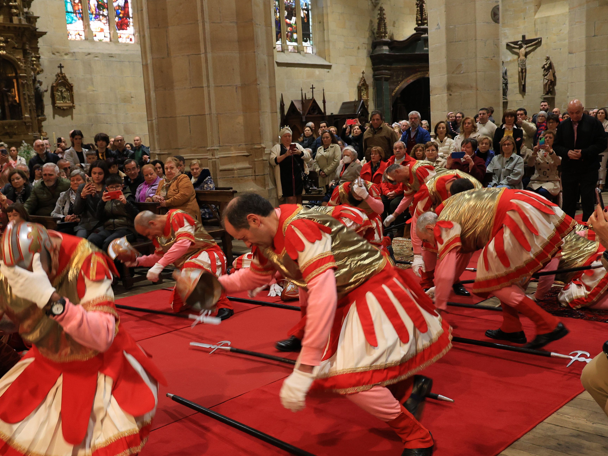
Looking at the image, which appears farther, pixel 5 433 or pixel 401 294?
pixel 401 294

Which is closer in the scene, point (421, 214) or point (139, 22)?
point (421, 214)

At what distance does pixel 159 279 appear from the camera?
8.07 meters

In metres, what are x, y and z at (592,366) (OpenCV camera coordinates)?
(1.32, 0.64, 3.11)

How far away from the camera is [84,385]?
2970 millimetres

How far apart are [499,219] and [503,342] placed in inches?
39.0

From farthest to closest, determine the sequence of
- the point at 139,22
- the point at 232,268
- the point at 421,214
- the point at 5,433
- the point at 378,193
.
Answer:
the point at 139,22 > the point at 378,193 > the point at 232,268 > the point at 421,214 > the point at 5,433

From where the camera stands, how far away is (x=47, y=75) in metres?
16.0

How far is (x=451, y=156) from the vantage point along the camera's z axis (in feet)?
30.6

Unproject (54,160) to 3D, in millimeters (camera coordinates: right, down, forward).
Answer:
(-4055, -1096, 10684)

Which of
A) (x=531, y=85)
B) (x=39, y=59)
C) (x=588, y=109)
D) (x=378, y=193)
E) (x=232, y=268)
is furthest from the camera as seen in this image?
(x=531, y=85)

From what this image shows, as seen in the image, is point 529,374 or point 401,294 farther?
point 529,374

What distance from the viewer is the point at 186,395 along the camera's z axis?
4490 mm

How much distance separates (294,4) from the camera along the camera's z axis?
22.4 m

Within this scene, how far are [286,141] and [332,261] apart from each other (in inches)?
332

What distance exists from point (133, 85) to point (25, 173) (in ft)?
29.1

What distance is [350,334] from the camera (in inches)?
129

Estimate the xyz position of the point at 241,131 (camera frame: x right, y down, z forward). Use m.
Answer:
(-1.01, -1.53, 10.67)

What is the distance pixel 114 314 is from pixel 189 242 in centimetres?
314

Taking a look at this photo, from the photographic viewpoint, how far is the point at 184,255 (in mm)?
6395

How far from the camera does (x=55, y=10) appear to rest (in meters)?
16.1

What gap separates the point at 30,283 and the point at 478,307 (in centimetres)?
447

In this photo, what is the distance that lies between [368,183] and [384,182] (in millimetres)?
1705
